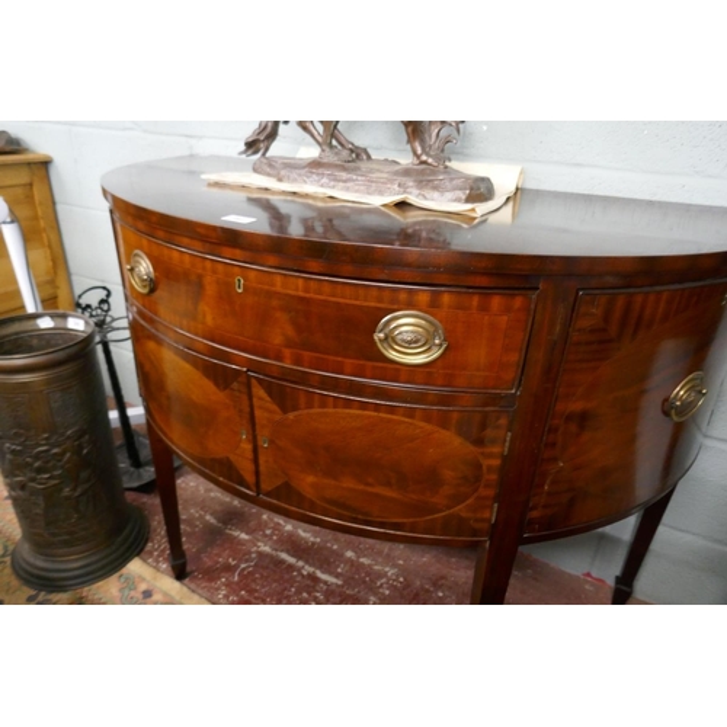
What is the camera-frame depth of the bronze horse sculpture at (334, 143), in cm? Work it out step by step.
Edge pixels: (243, 141), (453, 141)
True size across the view ~ 36.4 cm
Size in pixels = 453 - 243 = 210 px
Focal length ~ 550 px
Depth = focal length * true size / size in pixels = 550 * 36.4 / 210 = 95.3 cm
